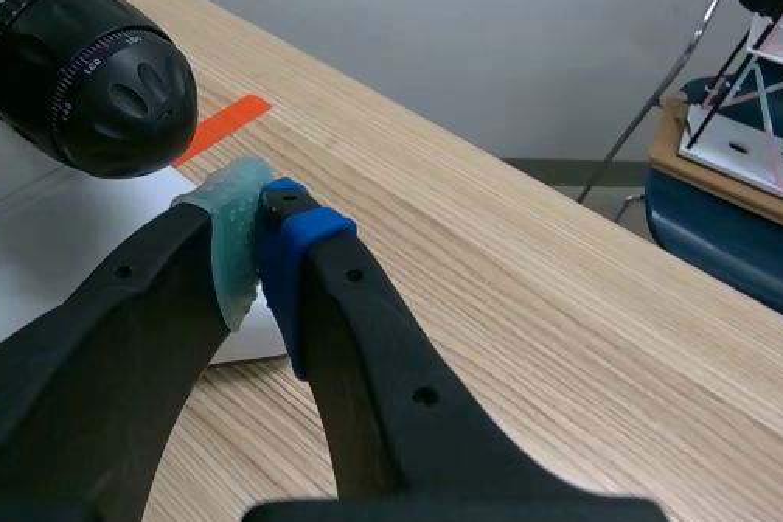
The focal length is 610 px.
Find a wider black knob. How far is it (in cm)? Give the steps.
Pixel: (44, 56)
Opposite edges: (39, 149), (139, 9)
Size in pixels = √((139 - 39)² + (149 - 9)²) = 172 px
Physical size ≈ 5.4 cm
Distance = focal length × physical size / size in pixels = 610 × 5.4 / 172 = 19.2 cm
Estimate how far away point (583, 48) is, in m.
1.17
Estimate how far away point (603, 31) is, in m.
1.14
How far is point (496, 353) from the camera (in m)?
0.29
